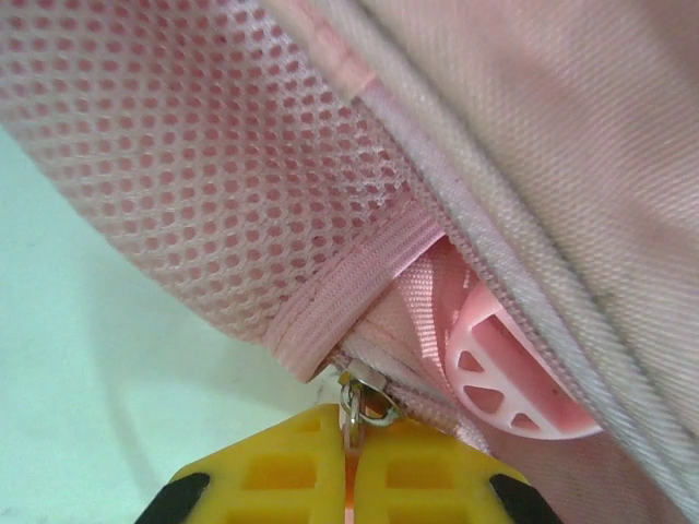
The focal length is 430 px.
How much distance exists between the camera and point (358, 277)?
77mm

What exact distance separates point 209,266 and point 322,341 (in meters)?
0.02

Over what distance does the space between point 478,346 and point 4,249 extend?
0.13m

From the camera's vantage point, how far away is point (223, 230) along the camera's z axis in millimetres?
76

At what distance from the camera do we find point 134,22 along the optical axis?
0.236 feet

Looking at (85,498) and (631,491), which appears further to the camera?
(85,498)

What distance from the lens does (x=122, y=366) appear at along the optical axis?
4.68 inches

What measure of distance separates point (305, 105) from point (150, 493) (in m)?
0.11

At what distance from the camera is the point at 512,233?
6.4 centimetres

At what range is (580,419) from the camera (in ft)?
0.26

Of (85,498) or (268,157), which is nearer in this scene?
(268,157)

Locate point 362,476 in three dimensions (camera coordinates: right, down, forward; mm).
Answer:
(2, 31, 64)

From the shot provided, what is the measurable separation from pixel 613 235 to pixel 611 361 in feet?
0.06

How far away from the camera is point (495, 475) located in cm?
6.4

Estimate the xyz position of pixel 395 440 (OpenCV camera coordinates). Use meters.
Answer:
(0.008, 0.031, 0.075)

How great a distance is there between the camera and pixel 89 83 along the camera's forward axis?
70 millimetres

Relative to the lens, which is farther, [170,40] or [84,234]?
[84,234]

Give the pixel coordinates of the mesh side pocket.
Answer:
[218, 165]
